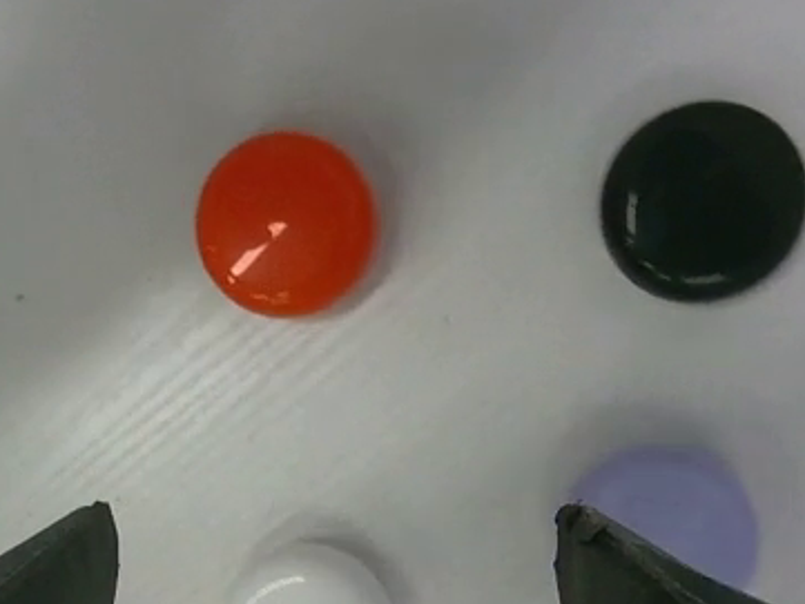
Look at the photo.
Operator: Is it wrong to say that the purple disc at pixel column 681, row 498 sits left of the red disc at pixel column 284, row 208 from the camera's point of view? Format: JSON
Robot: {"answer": "yes"}
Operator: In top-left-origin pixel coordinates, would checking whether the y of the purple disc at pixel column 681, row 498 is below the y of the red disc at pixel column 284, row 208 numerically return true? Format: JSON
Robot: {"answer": "no"}
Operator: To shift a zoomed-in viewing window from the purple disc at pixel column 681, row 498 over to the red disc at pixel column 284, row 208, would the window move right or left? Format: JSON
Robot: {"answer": "left"}
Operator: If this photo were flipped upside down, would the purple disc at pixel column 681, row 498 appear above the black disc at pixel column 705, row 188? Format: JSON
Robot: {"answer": "yes"}
